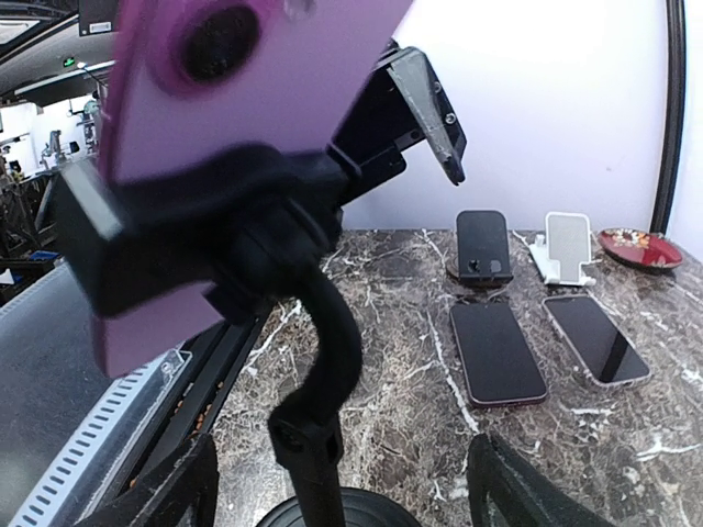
Q1. Is the gripper's left side, from the camera's view, the side facing the phone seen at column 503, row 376?
A1. No.

Q2. Gust hitting the phone on its outward-facing side: would it move right or left in the photo?
A2. Left.

